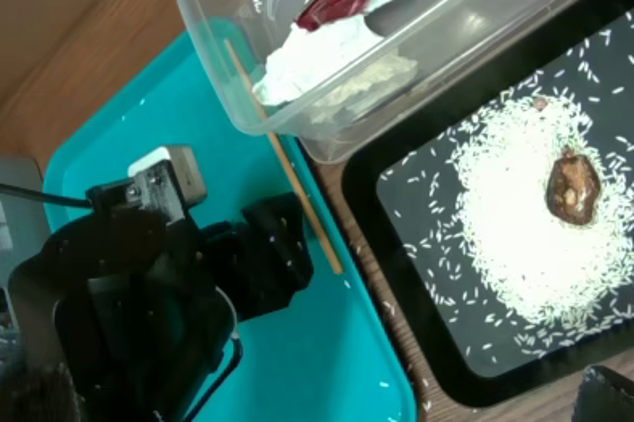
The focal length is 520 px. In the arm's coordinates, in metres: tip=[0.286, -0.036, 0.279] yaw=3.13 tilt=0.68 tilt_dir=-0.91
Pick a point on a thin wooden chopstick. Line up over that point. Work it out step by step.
Thin wooden chopstick: pixel (335, 266)
Spot straight below the gripper: (517, 288)
Gap right in the picture ≈ -0.133 m
Gap up in the picture ≈ 0.011 m
Picture right, in the arm's axes = (cos(yaw), sin(yaw)) = (cos(3.13), sin(3.13)) = (-1.000, 0.012)
Picture up, in the arm's axes = (-sin(yaw), cos(yaw)) = (-0.012, -1.000)
Move = gap right × picture right + gap up × picture up = -0.133 × (-1.000, 0.012) + 0.011 × (-0.012, -1.000) = (0.133, -0.013) m
Target = tip + move = (0.286, -0.036) + (0.133, -0.013) = (0.419, -0.049) m
Distance to move = √(0.133² + (-0.013)²) = 0.134 m
Lined up before moving (within 0.02 m)? 0.134 ≥ 0.02, so no
